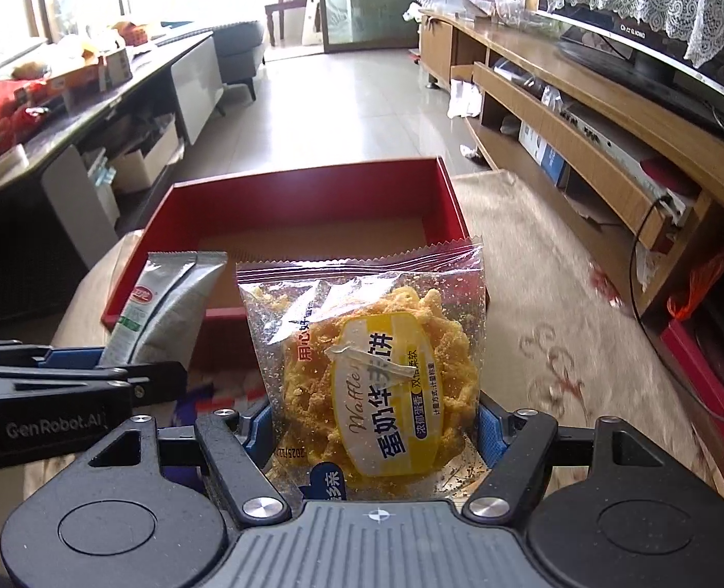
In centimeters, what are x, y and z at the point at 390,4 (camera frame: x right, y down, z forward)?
(17.0, -200.6, 209.2)

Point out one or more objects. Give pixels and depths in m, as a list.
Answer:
- silver packet (164, 308): 0.167 m

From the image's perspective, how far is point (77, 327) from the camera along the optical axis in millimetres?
328

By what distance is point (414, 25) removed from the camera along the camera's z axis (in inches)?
86.07

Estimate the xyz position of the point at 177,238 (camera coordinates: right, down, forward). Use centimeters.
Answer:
(-19.5, -5.9, 36.8)

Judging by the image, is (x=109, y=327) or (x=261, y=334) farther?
(x=109, y=327)

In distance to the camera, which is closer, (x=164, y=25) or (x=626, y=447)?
(x=626, y=447)

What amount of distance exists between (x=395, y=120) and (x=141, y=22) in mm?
1330

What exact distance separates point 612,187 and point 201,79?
126.4cm

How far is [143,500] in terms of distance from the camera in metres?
0.051

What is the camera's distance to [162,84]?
0.836m

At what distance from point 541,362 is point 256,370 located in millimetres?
218

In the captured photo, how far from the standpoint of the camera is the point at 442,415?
0.106 metres

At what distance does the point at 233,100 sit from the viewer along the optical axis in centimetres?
159.4

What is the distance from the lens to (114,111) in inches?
23.20

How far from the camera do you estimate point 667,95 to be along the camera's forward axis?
1.470 ft

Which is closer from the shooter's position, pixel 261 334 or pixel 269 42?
pixel 261 334

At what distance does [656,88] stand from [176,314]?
0.810 metres
